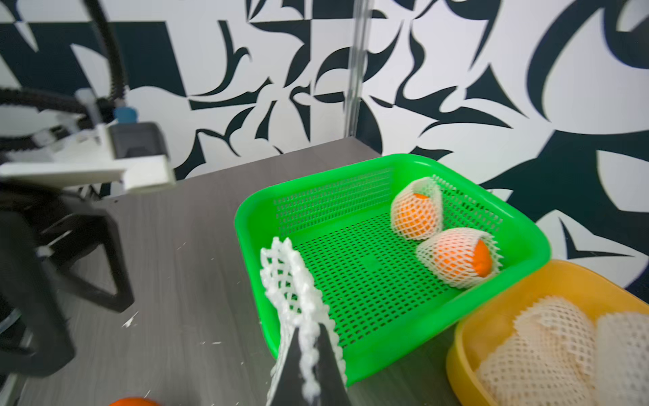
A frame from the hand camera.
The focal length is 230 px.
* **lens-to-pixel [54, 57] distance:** 0.411 m.
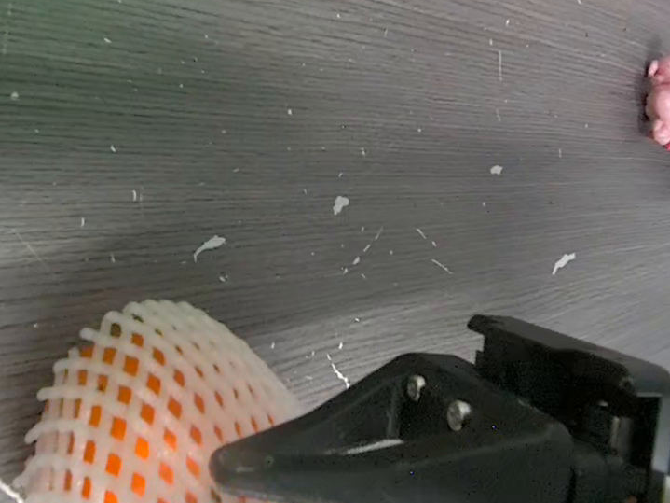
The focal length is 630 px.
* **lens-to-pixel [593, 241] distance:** 0.497 m.
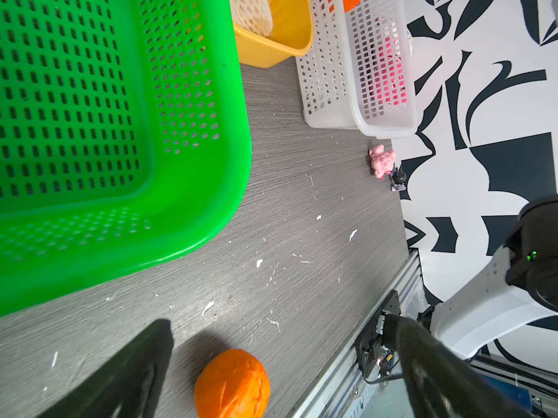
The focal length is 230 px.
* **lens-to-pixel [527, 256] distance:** 0.240 m.
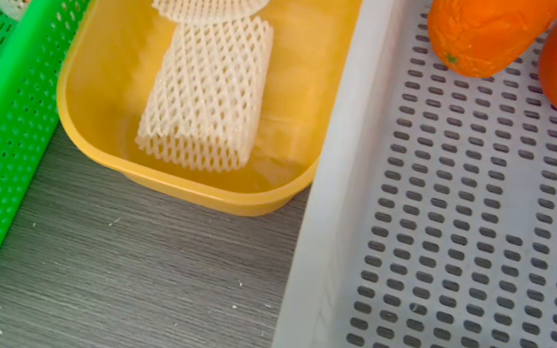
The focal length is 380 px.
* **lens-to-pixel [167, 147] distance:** 0.238 m.
